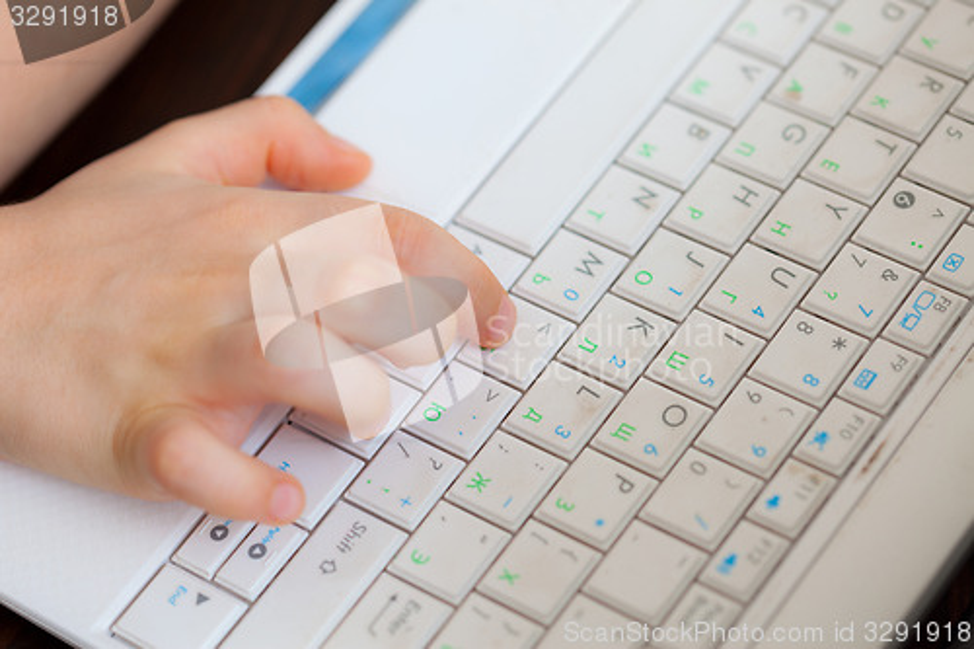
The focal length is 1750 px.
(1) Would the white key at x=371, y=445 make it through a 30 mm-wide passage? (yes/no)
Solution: Yes.
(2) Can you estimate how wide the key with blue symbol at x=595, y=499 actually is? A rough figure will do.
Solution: ~15 mm.
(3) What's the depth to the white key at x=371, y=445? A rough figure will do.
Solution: ~294 mm.
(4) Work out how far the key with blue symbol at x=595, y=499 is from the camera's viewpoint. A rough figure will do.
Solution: ~284 mm.
